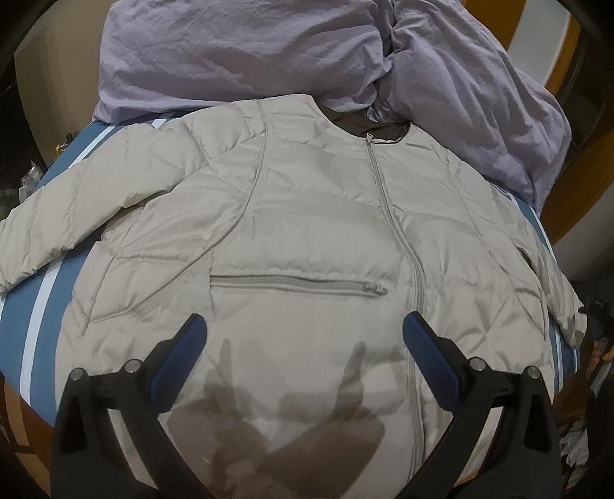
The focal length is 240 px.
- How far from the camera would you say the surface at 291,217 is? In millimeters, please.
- approximately 193 millimeters
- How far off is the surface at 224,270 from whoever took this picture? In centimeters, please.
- approximately 16.1 centimeters
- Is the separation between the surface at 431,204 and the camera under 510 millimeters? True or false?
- true
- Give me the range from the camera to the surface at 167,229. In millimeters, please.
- approximately 179 millimeters
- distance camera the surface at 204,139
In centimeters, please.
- approximately 25.5 centimeters
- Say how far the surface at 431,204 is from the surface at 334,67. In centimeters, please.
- approximately 27.9 centimeters
